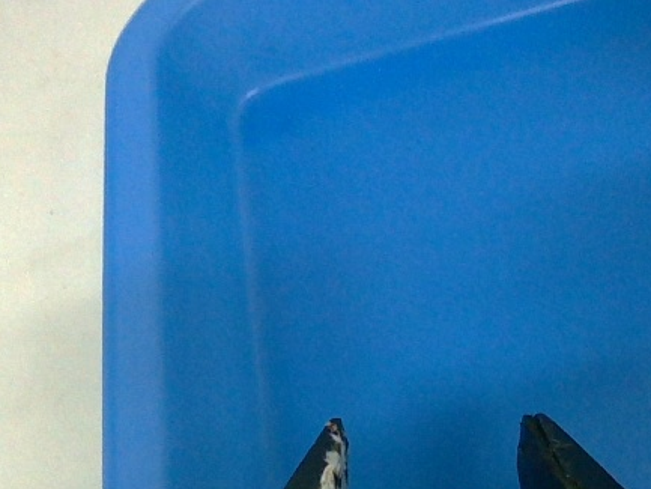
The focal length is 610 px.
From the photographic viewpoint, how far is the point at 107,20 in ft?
0.710

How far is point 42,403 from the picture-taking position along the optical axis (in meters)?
0.156

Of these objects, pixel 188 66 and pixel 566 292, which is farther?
pixel 188 66

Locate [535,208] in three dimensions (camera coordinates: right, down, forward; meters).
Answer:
(0.051, -0.009, 0.143)

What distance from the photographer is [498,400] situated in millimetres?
125

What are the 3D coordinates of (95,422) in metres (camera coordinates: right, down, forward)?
(-0.056, 0.044, 0.150)

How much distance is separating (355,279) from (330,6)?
0.247ft

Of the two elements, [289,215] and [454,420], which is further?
[289,215]

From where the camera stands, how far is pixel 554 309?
13.1 cm

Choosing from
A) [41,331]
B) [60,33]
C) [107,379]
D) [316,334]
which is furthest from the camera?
[60,33]

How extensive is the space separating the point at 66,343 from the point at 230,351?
50 mm

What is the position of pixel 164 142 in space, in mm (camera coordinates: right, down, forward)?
(-38, -24, 151)

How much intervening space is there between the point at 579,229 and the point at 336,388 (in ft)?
0.223

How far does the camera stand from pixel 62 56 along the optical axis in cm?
21.4

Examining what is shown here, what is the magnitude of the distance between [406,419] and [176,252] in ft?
0.206

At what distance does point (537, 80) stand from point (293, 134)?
67mm

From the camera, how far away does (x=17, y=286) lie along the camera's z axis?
0.174m

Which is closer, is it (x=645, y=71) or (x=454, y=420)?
(x=454, y=420)

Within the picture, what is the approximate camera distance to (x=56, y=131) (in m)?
0.198

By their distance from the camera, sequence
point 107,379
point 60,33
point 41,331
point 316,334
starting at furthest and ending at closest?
point 60,33 → point 41,331 → point 316,334 → point 107,379

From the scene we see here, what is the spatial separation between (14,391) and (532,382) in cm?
12.9

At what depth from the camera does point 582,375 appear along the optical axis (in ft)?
0.402

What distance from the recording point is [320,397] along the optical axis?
0.135 metres
